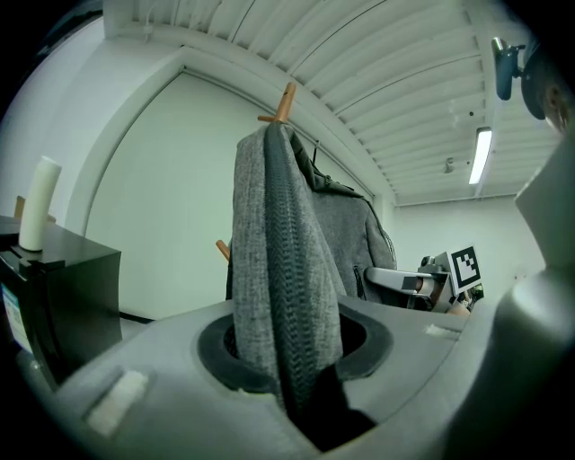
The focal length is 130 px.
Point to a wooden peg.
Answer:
[286,101]

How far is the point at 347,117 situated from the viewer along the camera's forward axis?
135.9cm

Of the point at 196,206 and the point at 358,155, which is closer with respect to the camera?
the point at 196,206

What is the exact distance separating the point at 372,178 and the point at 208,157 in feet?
7.703

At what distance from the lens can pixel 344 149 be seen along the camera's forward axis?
160.3 centimetres

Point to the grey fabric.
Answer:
(282,305)

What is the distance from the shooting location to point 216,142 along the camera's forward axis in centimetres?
89.1

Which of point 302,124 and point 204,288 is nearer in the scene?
point 204,288

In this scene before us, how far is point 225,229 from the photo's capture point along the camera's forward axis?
0.932m

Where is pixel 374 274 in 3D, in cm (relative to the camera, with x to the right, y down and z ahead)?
(12.4, 6.7, 17.3)

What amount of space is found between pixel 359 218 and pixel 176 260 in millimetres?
1025

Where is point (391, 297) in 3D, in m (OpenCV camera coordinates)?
(0.152, 0.103, 0.161)

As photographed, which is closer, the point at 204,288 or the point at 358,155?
the point at 204,288

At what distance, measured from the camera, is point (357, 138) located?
1.630 meters

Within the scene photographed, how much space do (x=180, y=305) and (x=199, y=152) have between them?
1.113 meters

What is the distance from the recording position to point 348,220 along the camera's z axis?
173mm

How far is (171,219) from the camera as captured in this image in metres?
0.718

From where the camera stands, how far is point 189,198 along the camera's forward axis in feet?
2.589

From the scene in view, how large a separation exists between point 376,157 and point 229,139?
7.221ft
